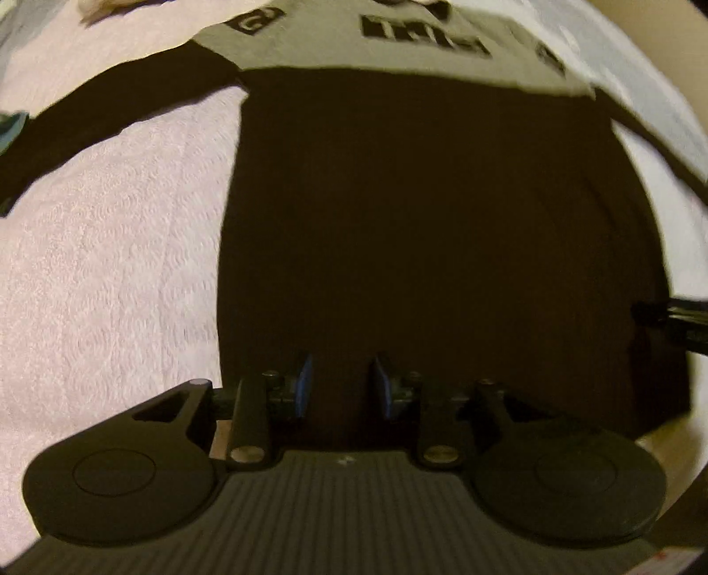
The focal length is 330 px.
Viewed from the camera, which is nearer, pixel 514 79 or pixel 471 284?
pixel 471 284

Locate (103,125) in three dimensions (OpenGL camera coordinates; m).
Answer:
(-0.216, 0.145, -0.192)

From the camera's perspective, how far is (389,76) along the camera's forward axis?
0.23m

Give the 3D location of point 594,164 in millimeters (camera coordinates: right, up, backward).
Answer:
(221, 120, -227)

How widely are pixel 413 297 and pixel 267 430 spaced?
111 millimetres

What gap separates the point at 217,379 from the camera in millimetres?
145

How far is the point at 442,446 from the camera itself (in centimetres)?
6.6

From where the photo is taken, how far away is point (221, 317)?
15.5cm

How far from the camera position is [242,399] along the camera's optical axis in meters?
0.09

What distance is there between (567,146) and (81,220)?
394 millimetres

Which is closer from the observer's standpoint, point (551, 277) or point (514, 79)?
point (551, 277)

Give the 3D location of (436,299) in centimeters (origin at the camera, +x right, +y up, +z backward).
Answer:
(4.2, -0.2, -16.8)

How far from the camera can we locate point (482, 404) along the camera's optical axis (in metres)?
0.09

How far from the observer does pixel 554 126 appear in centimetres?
23.6

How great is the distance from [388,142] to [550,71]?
0.29 meters

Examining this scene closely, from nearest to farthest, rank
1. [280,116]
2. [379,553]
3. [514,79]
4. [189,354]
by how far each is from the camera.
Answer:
1. [379,553]
2. [189,354]
3. [280,116]
4. [514,79]

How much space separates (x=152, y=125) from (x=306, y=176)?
5.71 inches

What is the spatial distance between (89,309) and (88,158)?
0.461 ft

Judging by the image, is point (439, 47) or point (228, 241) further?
point (439, 47)

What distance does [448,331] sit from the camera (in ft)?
0.53

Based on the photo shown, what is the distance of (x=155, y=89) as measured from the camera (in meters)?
0.20

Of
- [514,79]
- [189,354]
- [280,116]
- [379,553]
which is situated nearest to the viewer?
[379,553]

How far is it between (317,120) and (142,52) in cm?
27.7
